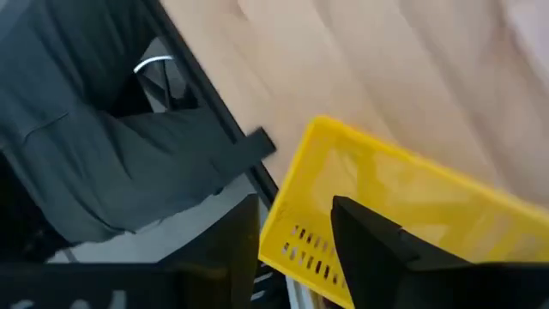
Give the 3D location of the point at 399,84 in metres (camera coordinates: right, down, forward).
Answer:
(0.092, -0.053, 0.203)

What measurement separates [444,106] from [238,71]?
162mm

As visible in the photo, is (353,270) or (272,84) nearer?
(353,270)

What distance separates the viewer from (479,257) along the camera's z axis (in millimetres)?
212

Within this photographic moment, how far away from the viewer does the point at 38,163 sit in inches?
15.17

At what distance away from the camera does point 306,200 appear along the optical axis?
239mm

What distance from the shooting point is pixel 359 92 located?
0.699ft

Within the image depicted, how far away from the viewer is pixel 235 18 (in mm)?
228

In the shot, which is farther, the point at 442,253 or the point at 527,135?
the point at 527,135

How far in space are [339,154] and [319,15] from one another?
108mm

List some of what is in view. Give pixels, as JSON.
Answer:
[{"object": "bright yellow ribbed plastic basket", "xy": [387, 214]}]

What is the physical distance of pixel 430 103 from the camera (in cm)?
20.0

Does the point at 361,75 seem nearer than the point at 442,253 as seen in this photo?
No

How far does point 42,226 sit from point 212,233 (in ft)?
1.550

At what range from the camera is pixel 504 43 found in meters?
0.179

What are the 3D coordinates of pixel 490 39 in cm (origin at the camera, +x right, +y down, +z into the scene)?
(14.2, -7.7, 18.1)

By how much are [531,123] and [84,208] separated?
50.3 centimetres

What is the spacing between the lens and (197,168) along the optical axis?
0.402 metres
